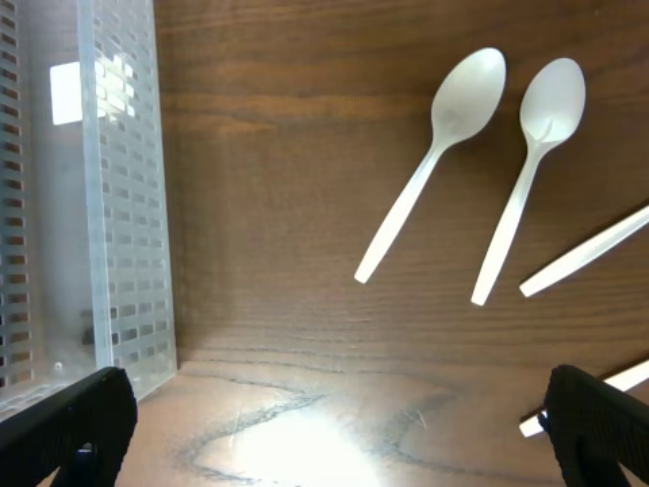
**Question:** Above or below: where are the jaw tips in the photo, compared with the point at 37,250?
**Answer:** Below.

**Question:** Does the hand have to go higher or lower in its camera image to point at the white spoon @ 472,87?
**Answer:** Up.

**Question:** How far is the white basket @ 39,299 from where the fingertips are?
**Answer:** 0.300 m.

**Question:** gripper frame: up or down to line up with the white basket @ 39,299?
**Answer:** Down.

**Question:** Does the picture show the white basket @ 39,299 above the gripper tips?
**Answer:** Yes.

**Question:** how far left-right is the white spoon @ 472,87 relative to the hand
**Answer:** 0.087 m right.

